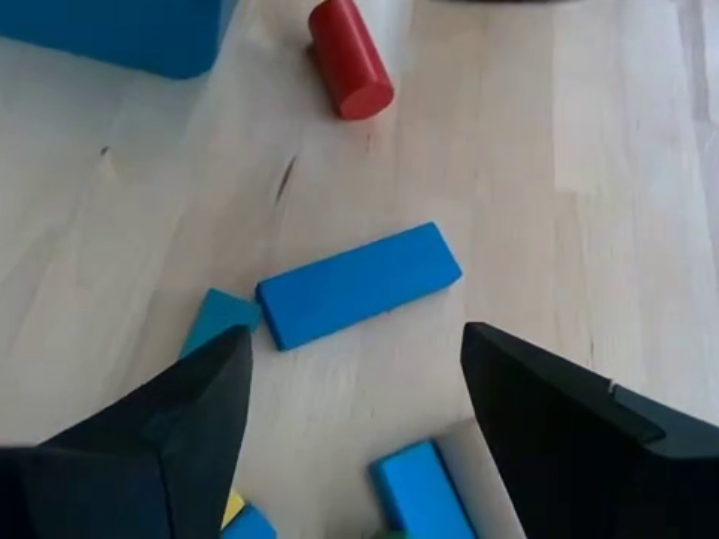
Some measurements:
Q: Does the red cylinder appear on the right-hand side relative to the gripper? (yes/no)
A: yes
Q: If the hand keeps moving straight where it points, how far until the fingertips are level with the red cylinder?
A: 16.9 centimeters
